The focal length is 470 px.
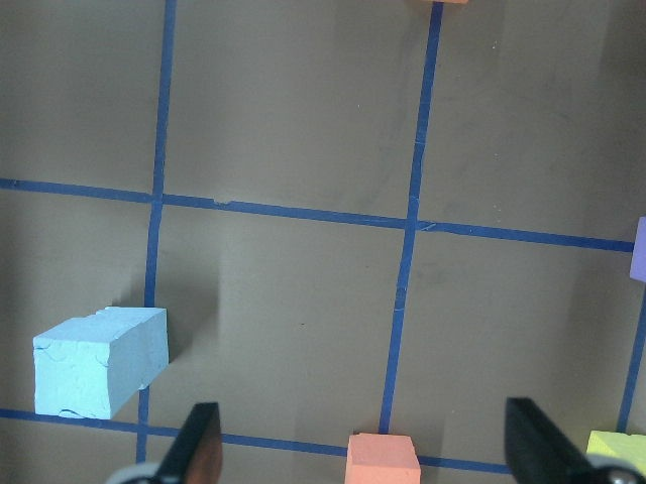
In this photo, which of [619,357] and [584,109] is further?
[619,357]

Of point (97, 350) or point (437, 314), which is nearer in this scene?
point (97, 350)

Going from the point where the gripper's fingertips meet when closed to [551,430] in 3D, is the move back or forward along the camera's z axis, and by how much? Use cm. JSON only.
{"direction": "back", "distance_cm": 3.8}

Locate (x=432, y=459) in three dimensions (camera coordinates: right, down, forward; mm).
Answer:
(109, 221, 477)

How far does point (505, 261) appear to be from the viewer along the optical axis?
0.449 m

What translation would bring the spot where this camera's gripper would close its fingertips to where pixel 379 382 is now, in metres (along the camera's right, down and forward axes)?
(0.042, 0.083, 0.307)

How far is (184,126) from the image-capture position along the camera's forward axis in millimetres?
441

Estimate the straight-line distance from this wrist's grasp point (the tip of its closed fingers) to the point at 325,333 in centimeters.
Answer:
30.5

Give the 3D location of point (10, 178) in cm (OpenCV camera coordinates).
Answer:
(-30.5, -6.1, 45.3)

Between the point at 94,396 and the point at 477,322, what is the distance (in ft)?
1.121

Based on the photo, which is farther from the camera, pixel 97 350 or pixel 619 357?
pixel 619 357

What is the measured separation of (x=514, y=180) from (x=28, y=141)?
0.462 meters

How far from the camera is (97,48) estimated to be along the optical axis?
1.426ft

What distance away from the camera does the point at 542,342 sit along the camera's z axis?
45.8 centimetres

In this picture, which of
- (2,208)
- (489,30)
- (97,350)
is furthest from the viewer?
(2,208)

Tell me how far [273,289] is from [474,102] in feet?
0.849

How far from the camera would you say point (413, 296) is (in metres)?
0.456

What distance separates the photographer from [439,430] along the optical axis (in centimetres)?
47.2

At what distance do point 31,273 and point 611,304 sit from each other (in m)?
0.568

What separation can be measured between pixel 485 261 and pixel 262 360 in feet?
0.779

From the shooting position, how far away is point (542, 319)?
1.493ft

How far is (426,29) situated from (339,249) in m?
0.216

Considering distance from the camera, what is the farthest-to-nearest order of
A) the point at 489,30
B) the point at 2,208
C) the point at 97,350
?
the point at 2,208
the point at 489,30
the point at 97,350

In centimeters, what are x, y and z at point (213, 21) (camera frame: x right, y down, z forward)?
(-10.2, -20.2, 42.9)

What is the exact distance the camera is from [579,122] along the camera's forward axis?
431 mm

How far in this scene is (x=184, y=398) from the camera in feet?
1.562

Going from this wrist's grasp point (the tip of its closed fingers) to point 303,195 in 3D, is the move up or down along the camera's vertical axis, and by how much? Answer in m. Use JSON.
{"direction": "up", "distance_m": 0.102}
